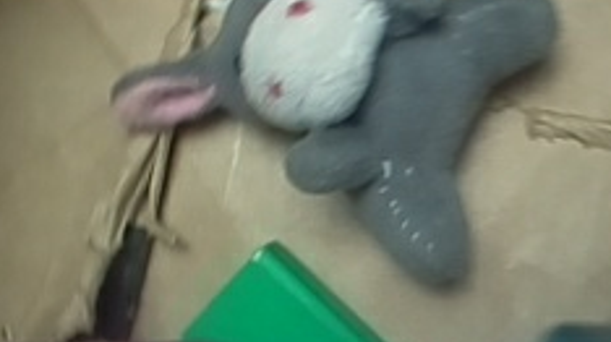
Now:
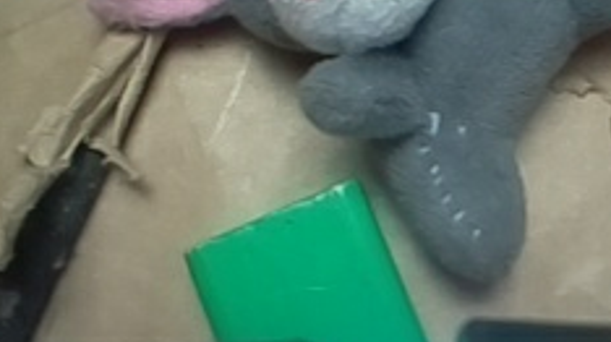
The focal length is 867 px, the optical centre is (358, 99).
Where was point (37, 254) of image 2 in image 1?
[114, 311]
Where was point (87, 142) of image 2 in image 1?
[132, 221]
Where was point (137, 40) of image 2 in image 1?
[154, 136]
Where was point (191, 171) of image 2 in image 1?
[213, 225]
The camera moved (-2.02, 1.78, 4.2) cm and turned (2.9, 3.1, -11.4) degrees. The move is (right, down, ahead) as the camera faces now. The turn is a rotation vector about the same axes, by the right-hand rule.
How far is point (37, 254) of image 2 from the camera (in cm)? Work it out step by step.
In image 1: (114, 311)
Lens distortion: small
Without the rotation = (114, 311) rotated by (-2.9, -3.1, 11.4) degrees = (16, 303)
Disparity in y = 303 - 254 = 49 px
Pixels from centre = 303 - 99 = 204 px
Depth = (focal length * move down - pixels from centre * move ahead) / disparity = (867 * 1.78 - 204 * 4.2) / 49 = (1543.26 - 856.8) / 49 = 686.46 / 49 = 14.0 cm
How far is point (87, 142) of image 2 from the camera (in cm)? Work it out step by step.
In image 1: (132, 221)
Lens distortion: small
Without the rotation = (132, 221) rotated by (-2.9, -3.1, 11.4) degrees = (55, 215)
Disparity in y = 215 - 142 = 73 px
Pixels from centre = 215 - 99 = 116 px
Depth = (focal length * move down - pixels from centre * move ahead) / disparity = (867 * 1.78 - 116 * 4.2) / 73 = (1543.26 - 487.2) / 73 = 1056.06 / 73 = 14.5 cm
